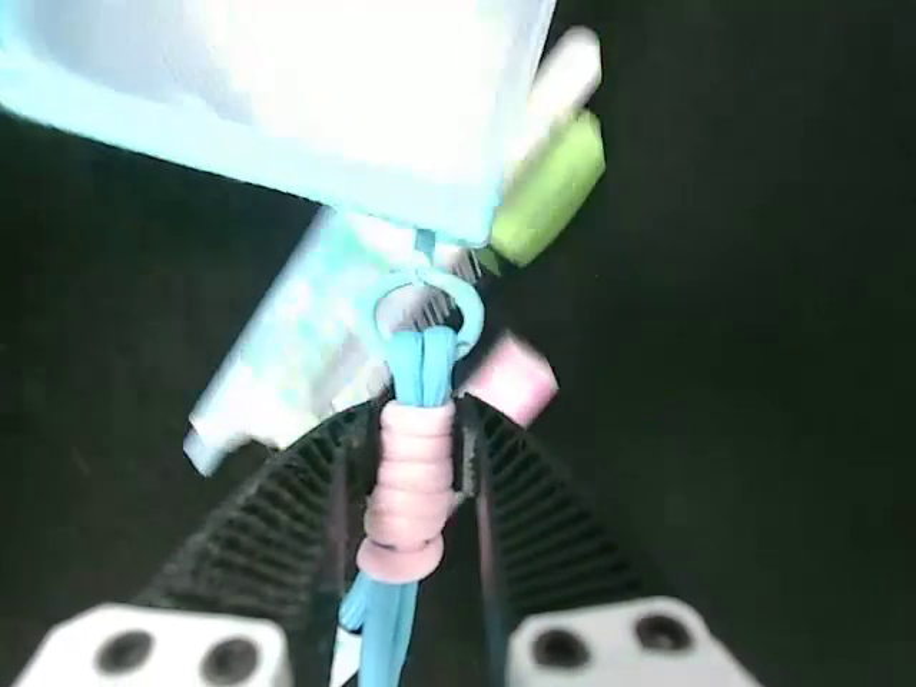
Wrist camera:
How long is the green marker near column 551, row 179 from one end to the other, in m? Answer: It's about 0.045 metres long.
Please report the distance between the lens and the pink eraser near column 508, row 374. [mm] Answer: It's roughly 189 millimetres from the lens.
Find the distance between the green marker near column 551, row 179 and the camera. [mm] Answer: That's 179 millimetres.
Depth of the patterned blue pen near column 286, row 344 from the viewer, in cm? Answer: Roughly 18.0 centimetres.
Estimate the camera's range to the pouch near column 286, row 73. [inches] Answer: That's 6.8 inches.
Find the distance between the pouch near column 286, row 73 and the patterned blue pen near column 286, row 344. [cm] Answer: It comes to 7.2 centimetres.
